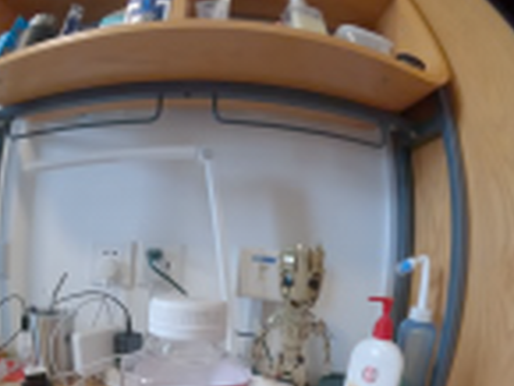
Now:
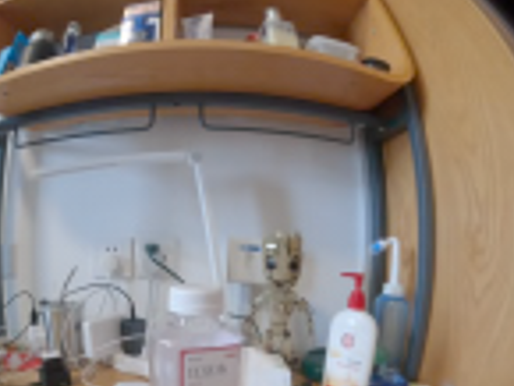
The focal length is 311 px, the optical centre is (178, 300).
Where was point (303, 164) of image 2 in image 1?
[326, 168]
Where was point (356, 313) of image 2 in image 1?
[380, 343]
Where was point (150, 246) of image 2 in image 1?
[153, 251]
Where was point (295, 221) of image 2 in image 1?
[316, 231]
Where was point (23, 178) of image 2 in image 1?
[19, 172]
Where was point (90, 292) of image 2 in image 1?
[84, 299]
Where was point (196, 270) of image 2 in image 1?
[202, 281]
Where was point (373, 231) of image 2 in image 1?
[399, 247]
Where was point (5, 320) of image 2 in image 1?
out of view
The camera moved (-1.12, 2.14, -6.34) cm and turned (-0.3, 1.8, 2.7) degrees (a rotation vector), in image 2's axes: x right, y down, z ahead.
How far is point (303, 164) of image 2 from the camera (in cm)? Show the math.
Match in image 1: (326, 168)
Lens distortion: too large to triangulate
Depth by eye ≈ 57.2 cm
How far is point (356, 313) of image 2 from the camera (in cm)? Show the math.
Match in image 1: (380, 343)
Lens distortion: too large to triangulate
Depth by eye ≈ 38.9 cm
